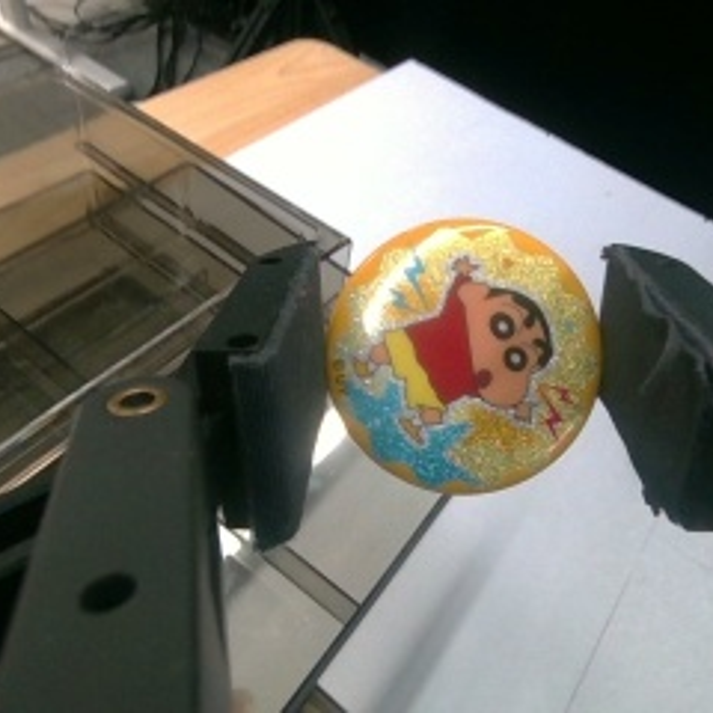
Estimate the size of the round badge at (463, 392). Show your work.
Physical span: about 4.0 cm
Edges: (463, 221), (463, 491)
Span in pixels = 491 - 221 = 270 px
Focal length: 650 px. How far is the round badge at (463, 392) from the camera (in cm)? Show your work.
Depth = focal length * physical span / span in pixels = 650 * 4.0 / 270 = 9.6 cm
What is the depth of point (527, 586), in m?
0.248
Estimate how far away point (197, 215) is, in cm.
23.1
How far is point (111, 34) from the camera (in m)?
1.600
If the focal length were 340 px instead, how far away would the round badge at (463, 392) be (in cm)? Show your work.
Depth = focal length * physical span / span in pixels = 340 * 4.0 / 270 = 5.0 cm
